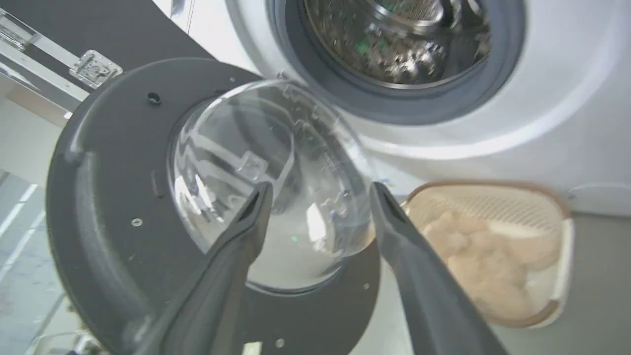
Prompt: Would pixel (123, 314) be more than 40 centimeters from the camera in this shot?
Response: No.

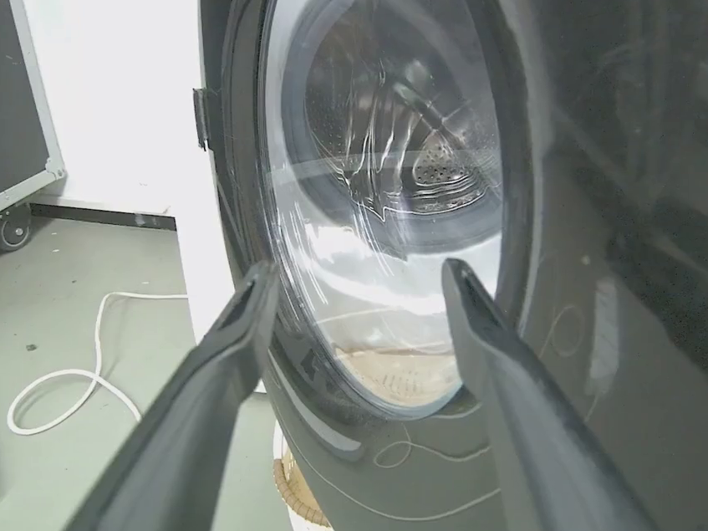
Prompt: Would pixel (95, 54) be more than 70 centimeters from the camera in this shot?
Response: Yes.

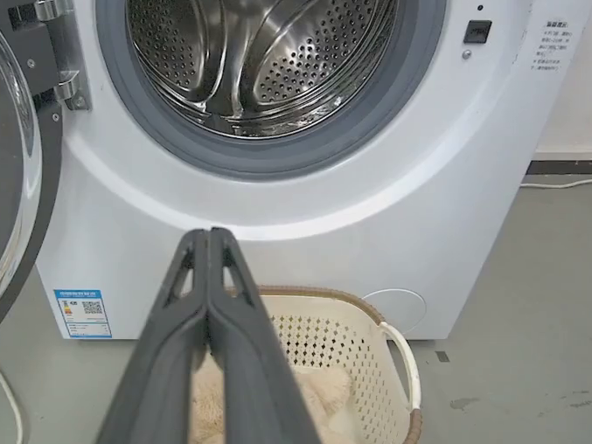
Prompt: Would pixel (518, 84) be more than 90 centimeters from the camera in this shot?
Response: No.

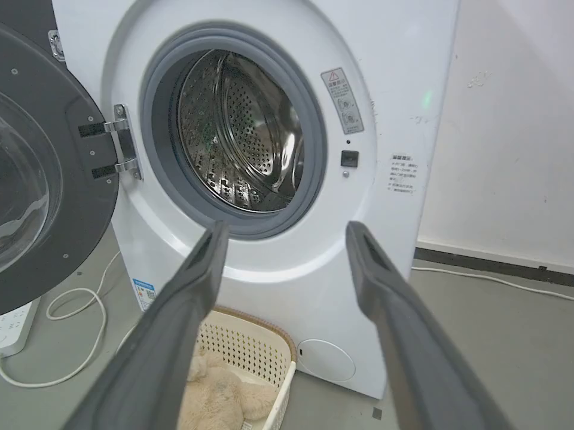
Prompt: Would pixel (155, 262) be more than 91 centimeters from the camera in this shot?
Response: No.

